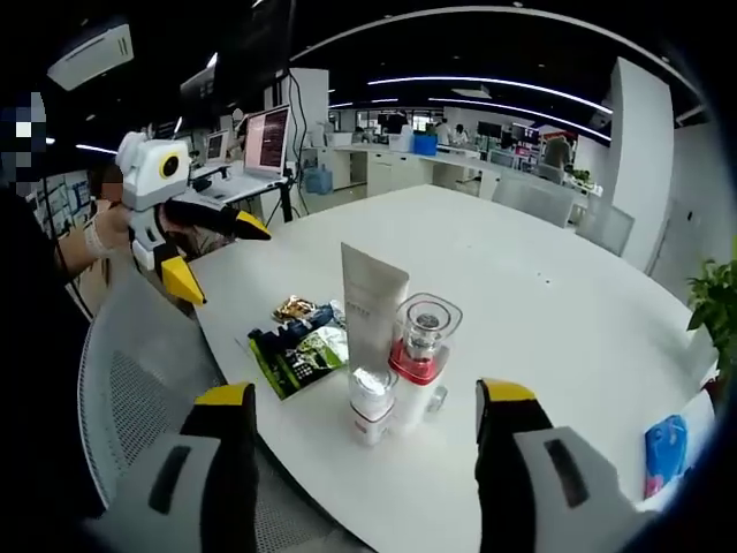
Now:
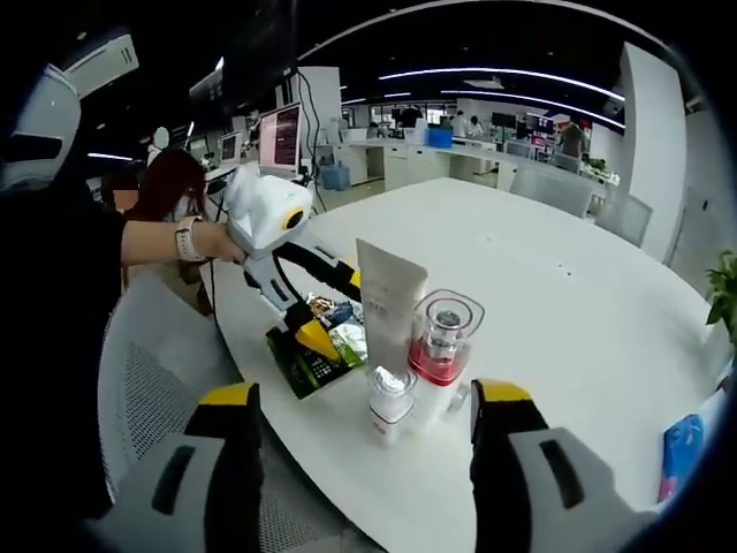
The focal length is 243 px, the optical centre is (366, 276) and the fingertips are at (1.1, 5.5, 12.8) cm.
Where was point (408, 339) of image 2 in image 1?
[389, 340]
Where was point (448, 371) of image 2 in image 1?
[428, 370]
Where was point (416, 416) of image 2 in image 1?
[396, 415]
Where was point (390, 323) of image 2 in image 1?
[372, 325]
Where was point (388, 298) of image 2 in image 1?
[370, 301]
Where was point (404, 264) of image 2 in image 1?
[386, 268]
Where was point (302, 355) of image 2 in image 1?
[283, 356]
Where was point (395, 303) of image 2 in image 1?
[377, 306]
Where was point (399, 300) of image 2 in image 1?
[380, 302]
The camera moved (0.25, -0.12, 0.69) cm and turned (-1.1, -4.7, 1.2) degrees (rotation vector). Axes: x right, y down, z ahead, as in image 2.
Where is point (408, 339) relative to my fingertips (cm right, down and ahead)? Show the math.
Match in image 1: (389, 340)
Lens distortion: small
Corrected for the turn = (389, 340) rotated by (1.1, 4.7, -1.2) degrees = (410, 335)
Shift in y = 335 - 339 = -4 px, too small to triangulate
Depth by eye ~ 16.1 cm
Right of the camera ~ 2.9 cm
Down from the camera ~ 4.3 cm
Offset = (right, down, depth) - fingertips = (2.9, 4.3, 16.1) - (1.1, 5.5, 12.8) = (1.8, -1.2, 3.3) cm
If I closed now, would that point be between the fingertips? no
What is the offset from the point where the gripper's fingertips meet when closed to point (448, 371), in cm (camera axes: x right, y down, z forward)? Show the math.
Match in image 1: (428, 370)
Lens distortion: small
Corrected for the turn = (428, 370) rotated by (1.1, 4.7, -1.2) degrees = (451, 365)
Shift in y = 365 - 371 = -6 px, too small to triangulate
Depth by eye ~ 14.0 cm
Right of the camera ~ 5.2 cm
Down from the camera ~ 6.1 cm
Offset = (right, down, depth) - fingertips = (5.2, 6.1, 14.0) - (1.1, 5.5, 12.8) = (4.1, 0.6, 1.2) cm
If I closed now, would that point be between the fingertips? maybe
